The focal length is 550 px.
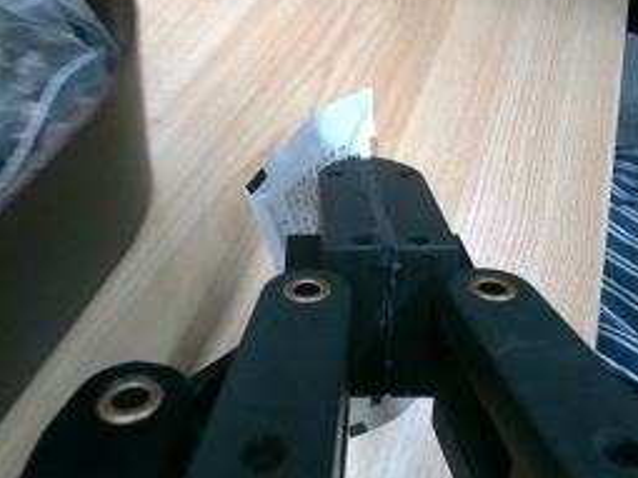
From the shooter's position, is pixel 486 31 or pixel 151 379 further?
pixel 486 31

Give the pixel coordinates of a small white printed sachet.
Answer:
(308, 171)

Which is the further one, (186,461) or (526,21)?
(526,21)

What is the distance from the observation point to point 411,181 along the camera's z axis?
0.119m

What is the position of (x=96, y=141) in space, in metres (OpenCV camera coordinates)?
(-0.046, -0.020, 0.112)

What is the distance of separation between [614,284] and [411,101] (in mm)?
105

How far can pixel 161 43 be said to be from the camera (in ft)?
0.650

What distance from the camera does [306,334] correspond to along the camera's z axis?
0.070 m

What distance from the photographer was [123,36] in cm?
11.7

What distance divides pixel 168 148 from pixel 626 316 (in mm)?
175

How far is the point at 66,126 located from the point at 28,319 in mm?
45

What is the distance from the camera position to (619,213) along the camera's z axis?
237 millimetres

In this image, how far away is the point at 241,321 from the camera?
154 mm

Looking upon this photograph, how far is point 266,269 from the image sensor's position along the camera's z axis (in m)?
0.163

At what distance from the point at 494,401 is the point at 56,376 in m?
0.114

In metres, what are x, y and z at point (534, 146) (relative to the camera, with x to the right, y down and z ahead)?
(0.085, -0.036, 0.211)

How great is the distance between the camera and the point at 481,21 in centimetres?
24.3
